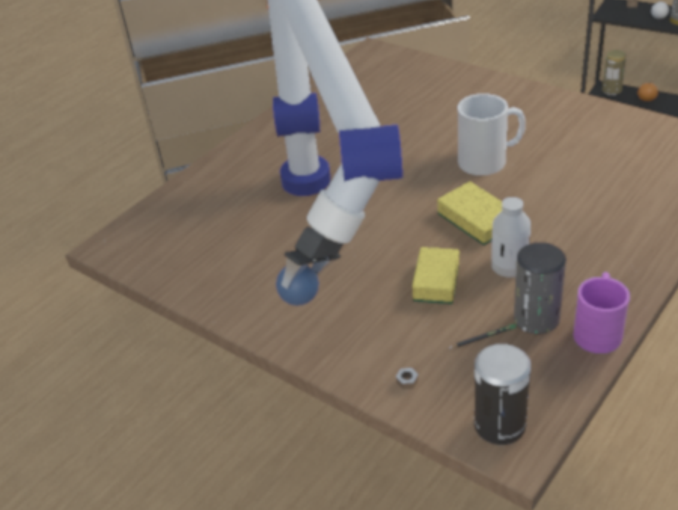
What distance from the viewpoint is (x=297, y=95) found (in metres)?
1.458

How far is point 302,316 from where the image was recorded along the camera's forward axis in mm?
1324

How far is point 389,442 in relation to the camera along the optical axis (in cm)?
207.7

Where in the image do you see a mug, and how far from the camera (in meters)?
(484,135), 1.499 meters

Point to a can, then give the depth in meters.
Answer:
(538, 287), 1.189 meters

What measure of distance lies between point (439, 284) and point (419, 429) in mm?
246

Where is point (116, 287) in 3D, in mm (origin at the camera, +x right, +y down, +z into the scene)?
(-361, 53, 1436)

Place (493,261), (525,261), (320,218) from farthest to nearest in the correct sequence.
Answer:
(493,261)
(525,261)
(320,218)

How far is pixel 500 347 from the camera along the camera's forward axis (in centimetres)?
107.4

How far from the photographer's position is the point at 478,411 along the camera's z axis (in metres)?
1.093

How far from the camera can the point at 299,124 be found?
1.465m

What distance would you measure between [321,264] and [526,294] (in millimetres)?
285

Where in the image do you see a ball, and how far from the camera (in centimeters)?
(299, 287), 113.3 centimeters

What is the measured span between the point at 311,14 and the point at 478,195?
410mm

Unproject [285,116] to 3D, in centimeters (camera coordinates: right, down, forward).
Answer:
(-8.8, -22.7, 146.0)

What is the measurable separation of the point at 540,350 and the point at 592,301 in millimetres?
103

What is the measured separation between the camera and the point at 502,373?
3.421 ft

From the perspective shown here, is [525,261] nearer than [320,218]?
No

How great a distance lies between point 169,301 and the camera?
4.516 feet
